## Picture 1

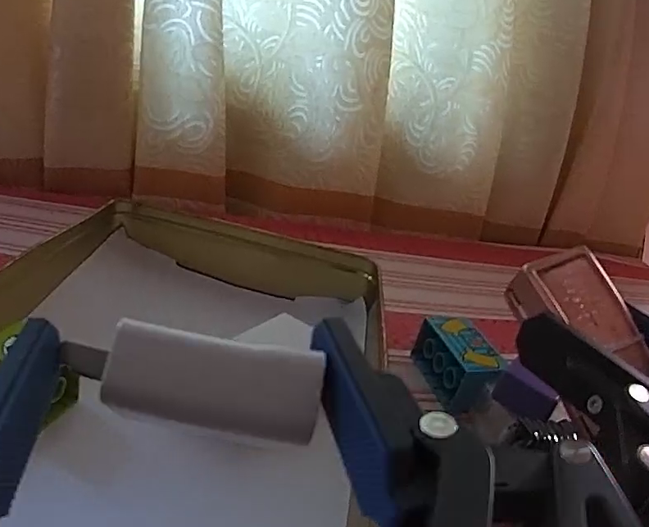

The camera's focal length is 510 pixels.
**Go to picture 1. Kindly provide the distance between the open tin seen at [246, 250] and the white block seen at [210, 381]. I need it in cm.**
25.4 centimeters

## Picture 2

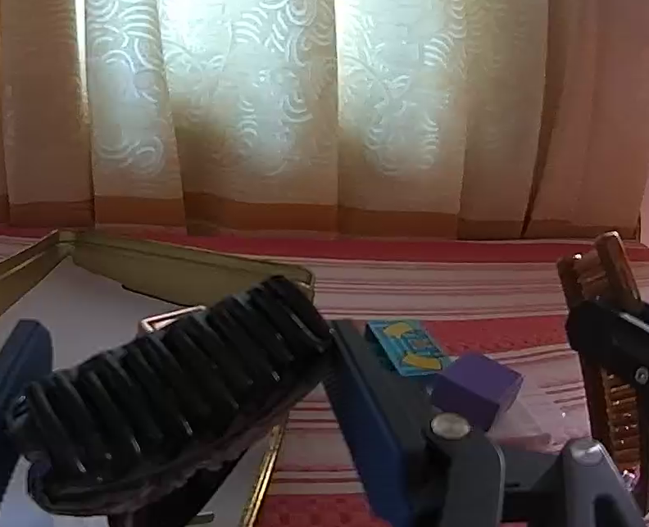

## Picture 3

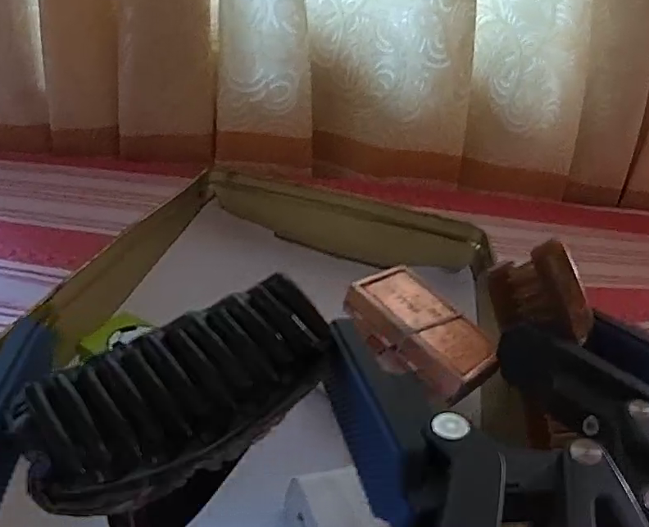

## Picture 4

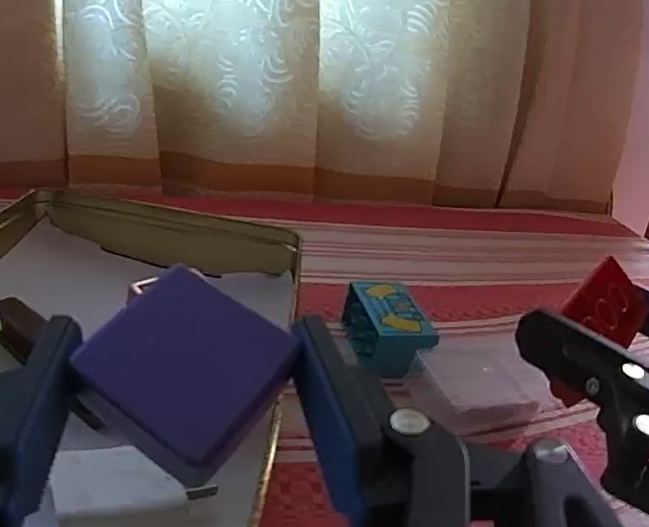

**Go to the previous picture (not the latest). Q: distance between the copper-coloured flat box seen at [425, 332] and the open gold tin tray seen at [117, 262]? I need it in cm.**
15.0 centimeters

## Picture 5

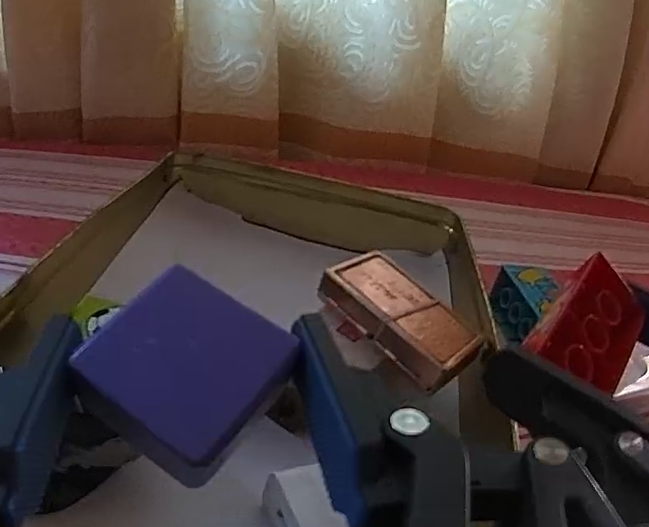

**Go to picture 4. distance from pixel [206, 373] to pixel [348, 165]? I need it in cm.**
46.0 centimeters

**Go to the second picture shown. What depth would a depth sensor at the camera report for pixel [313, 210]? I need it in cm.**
52.7 centimeters

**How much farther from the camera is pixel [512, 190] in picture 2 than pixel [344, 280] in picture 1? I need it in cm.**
23.6 centimeters

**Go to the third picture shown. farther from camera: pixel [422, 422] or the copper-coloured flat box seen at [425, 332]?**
the copper-coloured flat box seen at [425, 332]

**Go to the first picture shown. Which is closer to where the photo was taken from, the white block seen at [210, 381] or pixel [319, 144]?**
the white block seen at [210, 381]

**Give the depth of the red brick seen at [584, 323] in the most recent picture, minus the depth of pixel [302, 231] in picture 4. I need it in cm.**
-32.4 centimeters

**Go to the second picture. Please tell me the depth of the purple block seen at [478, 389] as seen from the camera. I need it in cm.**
24.0 centimeters

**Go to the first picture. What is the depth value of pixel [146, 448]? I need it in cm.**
20.4 centimeters

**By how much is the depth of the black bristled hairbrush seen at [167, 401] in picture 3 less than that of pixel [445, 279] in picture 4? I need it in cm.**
34.0 centimeters

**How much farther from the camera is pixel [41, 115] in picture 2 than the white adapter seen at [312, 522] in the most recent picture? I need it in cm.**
25.8 centimeters

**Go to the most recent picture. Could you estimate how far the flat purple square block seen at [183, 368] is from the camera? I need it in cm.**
9.9 centimeters

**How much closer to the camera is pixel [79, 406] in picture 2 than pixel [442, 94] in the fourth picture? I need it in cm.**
44.4 centimeters

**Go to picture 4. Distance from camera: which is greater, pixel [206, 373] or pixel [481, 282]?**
pixel [481, 282]

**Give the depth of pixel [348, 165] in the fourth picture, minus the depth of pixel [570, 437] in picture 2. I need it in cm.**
26.3 centimeters

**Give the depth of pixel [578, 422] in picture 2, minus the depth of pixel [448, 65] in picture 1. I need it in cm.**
-19.7 centimeters

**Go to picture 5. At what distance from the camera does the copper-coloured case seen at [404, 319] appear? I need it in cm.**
21.4 centimeters

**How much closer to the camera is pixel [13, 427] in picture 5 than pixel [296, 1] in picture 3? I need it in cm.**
31.3 centimeters

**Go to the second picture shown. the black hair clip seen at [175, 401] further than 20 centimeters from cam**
no

